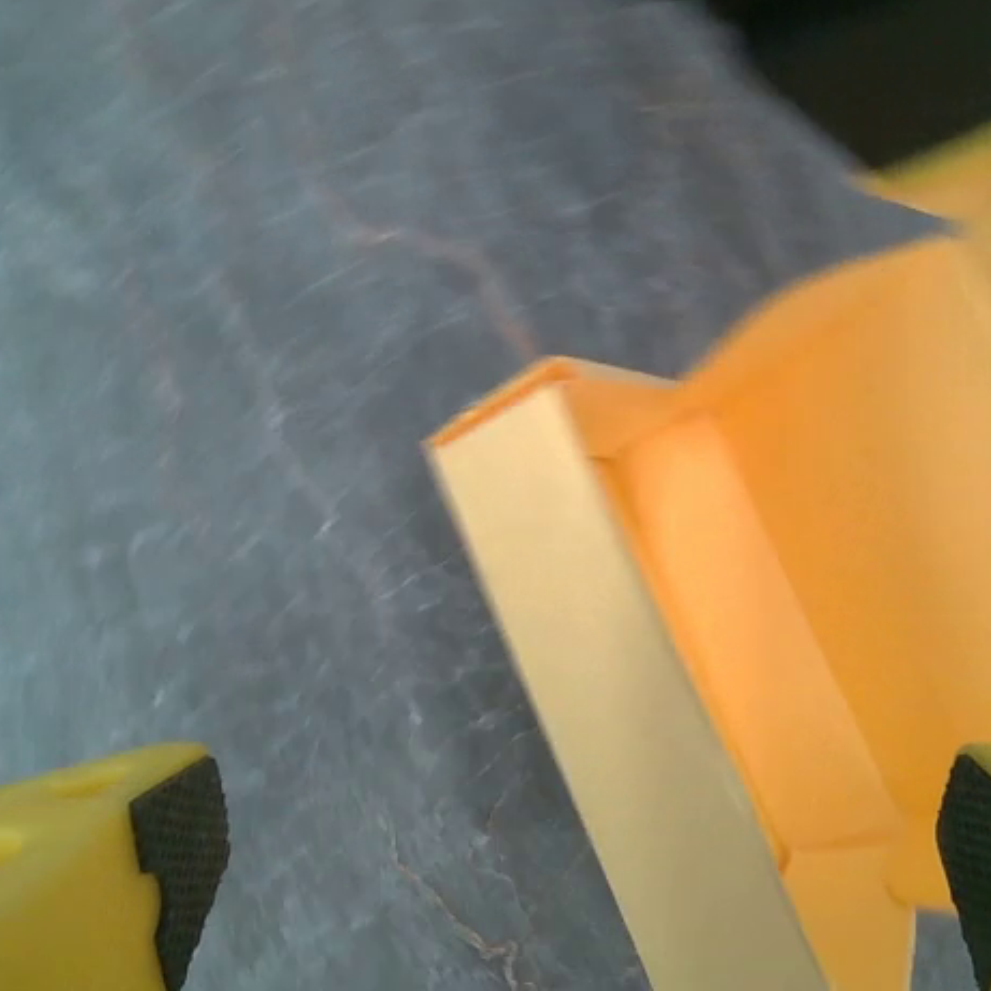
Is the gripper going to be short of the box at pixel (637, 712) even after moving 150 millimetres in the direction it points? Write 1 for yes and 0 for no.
0

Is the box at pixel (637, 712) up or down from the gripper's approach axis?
In the gripper frame, the vertical direction toward the box at pixel (637, 712) is down.

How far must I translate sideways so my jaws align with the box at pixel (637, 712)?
Laterally, the box at pixel (637, 712) lies away from the gripper tips by 1.1 centimetres to the right.

